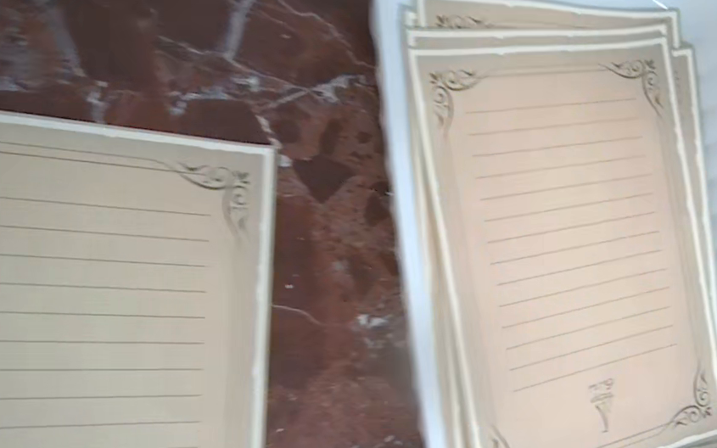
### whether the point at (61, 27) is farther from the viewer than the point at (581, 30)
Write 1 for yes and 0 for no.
0

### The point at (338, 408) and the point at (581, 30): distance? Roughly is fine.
26 cm

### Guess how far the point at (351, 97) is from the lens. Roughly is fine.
33 cm

